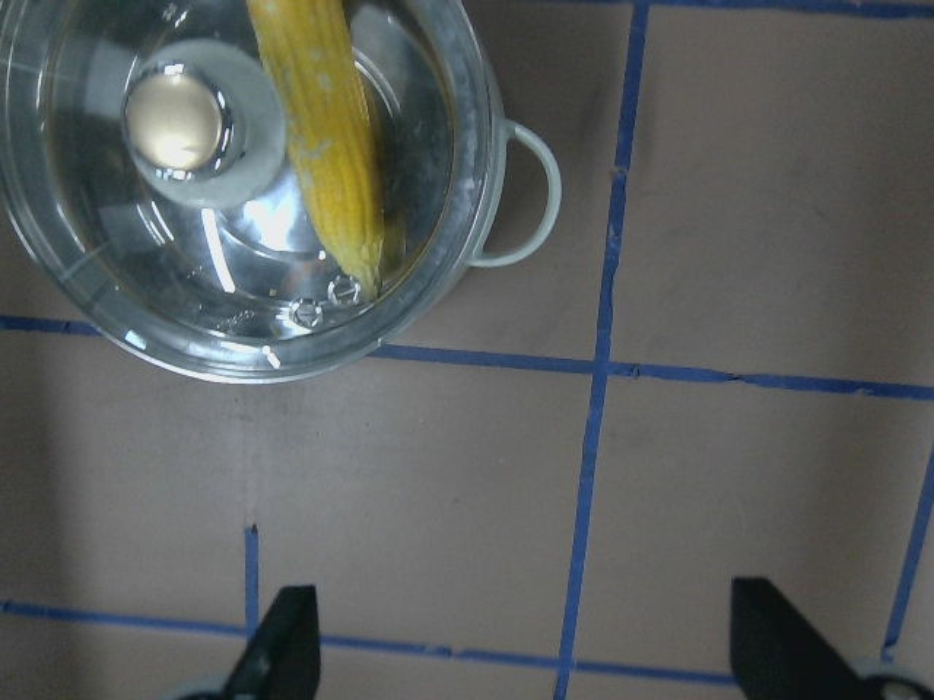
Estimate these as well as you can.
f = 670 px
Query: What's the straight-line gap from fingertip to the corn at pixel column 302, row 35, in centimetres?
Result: The fingertips are 29.3 centimetres from the corn at pixel column 302, row 35.
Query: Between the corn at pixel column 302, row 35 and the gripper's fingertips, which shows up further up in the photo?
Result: The corn at pixel column 302, row 35 is further up in the photo.
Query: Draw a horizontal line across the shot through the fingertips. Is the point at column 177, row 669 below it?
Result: Yes.
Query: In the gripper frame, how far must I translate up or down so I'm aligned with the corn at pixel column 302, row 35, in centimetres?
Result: The up/down offset of the corn at pixel column 302, row 35 from the tool axis, in gripper coordinates, is 19.8 centimetres up.
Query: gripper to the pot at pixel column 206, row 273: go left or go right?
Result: Going by the photo, left.
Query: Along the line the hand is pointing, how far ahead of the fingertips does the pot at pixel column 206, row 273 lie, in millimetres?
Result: It's 239 millimetres.
